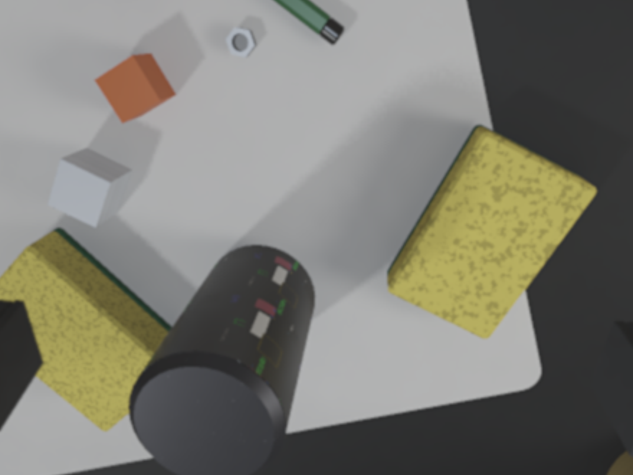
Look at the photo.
Q1. what is distance of the sponge near (82, 324) to the camera
Give it in centimeters.
A1. 31.3 cm.

Q2. depth of the pencil near (298, 6)
Give it in centimeters.
A2. 26.4 cm.

Q3. Tell me the distance from the viewpoint to the cube near (89, 186). Give it in centimeters.
A3. 28.8 cm.

Q4. Which sits further from the lens, pixel (2, 439) or the nut near (233, 46)?
A4. Pixel (2, 439).

Q5. distance from camera to the block near (135, 87)? Give it in centimeters.
A5. 27.1 cm.

Q6. Farther one, pixel (491, 271) or the can near (228, 369)?
A6. Pixel (491, 271).

Q7. Can you tell if pixel (427, 190) is closer to the camera than pixel (222, 359)? Return a boolean.
A7. False

